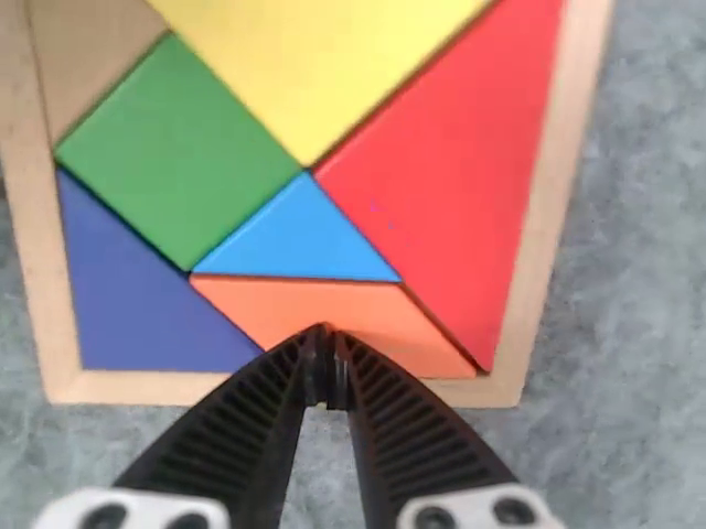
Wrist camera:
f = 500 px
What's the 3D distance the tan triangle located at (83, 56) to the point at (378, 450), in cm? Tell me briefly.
I'd say 9 cm.
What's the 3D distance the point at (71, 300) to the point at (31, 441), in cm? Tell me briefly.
I'd say 5 cm.
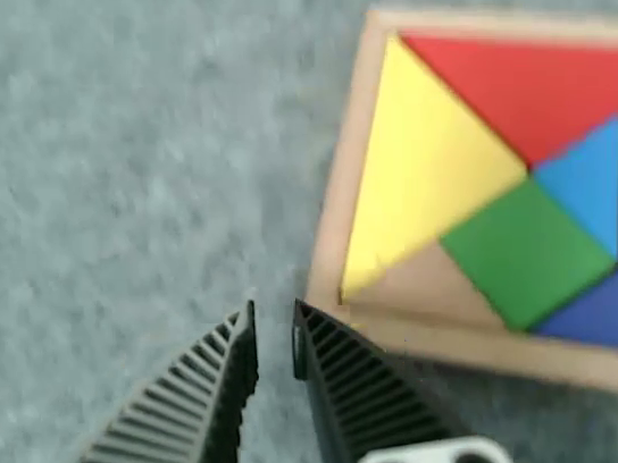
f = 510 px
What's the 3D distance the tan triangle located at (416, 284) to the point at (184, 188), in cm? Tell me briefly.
I'd say 8 cm.
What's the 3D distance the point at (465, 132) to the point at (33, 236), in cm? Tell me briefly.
I'd say 14 cm.
